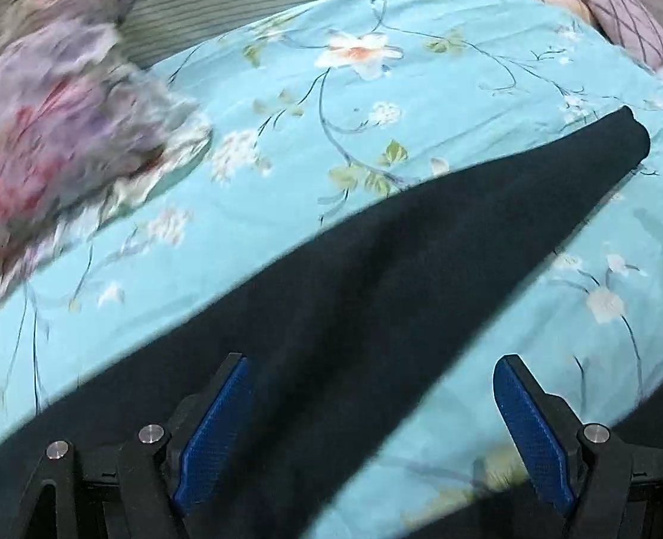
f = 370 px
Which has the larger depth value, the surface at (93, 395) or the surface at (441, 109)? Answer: The surface at (441, 109)
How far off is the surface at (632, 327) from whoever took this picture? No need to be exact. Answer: Approximately 17 centimetres
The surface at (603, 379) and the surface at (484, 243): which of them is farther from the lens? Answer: The surface at (484, 243)
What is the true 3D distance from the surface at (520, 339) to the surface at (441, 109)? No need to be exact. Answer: Approximately 24 centimetres
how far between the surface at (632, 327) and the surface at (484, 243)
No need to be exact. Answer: Approximately 12 centimetres
